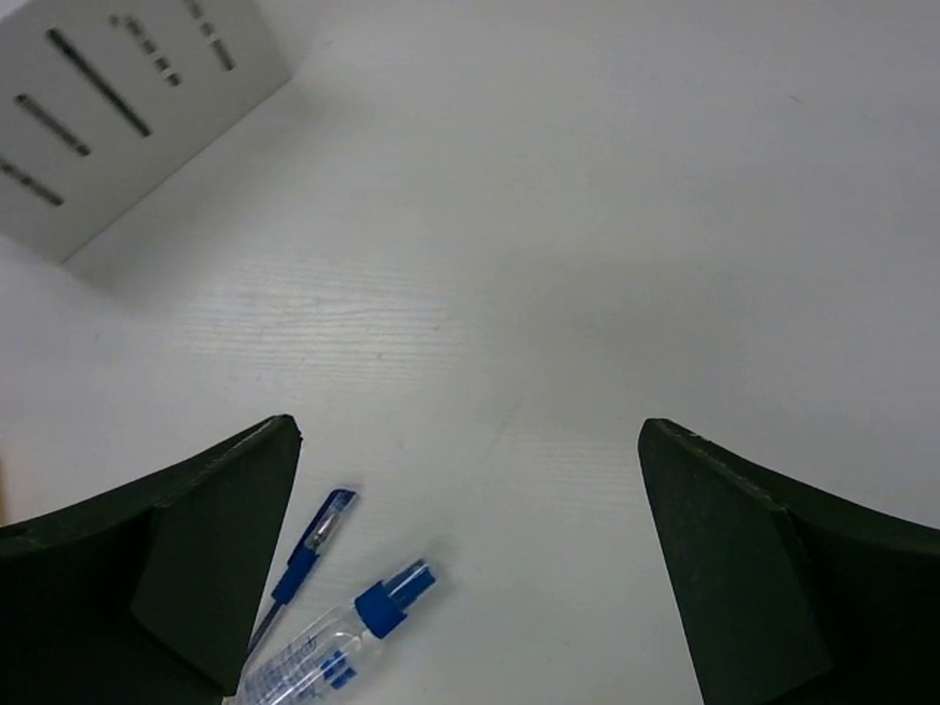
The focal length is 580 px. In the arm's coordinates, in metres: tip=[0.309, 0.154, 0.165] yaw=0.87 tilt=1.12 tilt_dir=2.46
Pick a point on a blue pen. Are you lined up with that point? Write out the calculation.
Blue pen: pixel (309, 550)
Where the gripper would land, going straight down: (483, 469)
Error right in the image: about -0.090 m
Error up in the image: about -0.041 m
Image right, in the arm's axes = (cos(yaw), sin(yaw)) = (cos(0.87), sin(0.87)) = (0.645, 0.764)
Image up, in the arm's axes = (-sin(yaw), cos(yaw)) = (-0.764, 0.645)
Move = error right * image right + error up * image up = -0.090 * (0.645, 0.764) + (-0.041) * (-0.764, 0.645) = (-0.027, -0.095) m
Target = tip + move = (0.309, 0.154) + (-0.027, -0.095) = (0.282, 0.059) m
Length of the move = sqrt((-0.027)^2 + (-0.095)^2) = 0.099 m
Lined up (within 0.02 m)? 0.099 >= 0.02, so no
